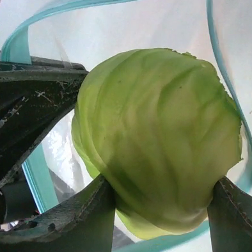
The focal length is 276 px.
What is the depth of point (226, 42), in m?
0.30
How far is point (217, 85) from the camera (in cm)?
11.6
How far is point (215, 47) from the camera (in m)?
0.31
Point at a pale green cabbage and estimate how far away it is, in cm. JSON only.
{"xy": [159, 125], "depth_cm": 10.5}
